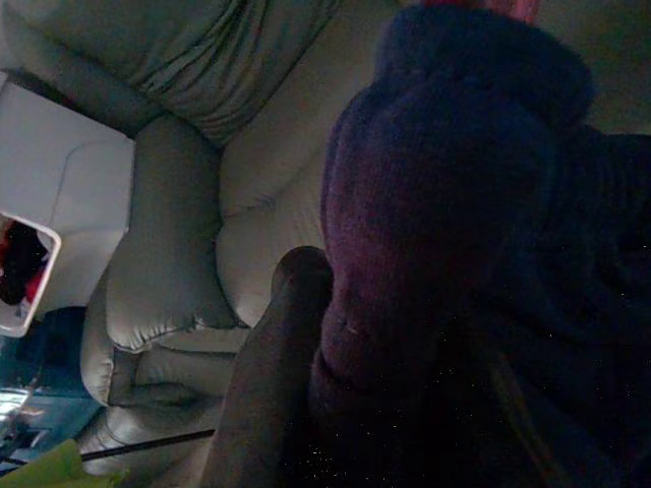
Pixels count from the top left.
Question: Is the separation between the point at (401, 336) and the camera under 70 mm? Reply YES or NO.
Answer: YES

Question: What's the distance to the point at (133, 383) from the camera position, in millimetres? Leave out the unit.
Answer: 840

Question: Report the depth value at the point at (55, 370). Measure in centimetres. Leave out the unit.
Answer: 85.0

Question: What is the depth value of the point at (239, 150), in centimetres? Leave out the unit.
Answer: 89.3

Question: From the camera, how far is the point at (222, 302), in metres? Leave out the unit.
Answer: 0.721

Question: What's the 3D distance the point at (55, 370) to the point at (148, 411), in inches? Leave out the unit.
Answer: 8.2

